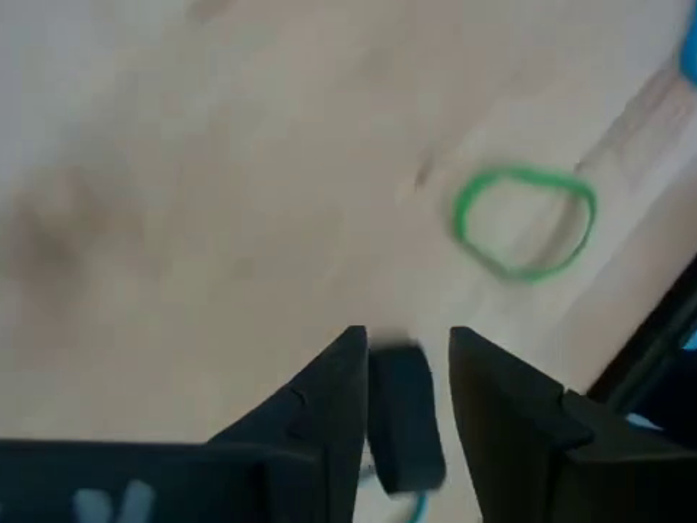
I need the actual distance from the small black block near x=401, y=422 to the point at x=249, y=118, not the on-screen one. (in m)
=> 0.118 metres
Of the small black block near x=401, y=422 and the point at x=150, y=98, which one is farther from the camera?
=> The small black block near x=401, y=422
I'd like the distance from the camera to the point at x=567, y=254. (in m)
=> 0.205 metres
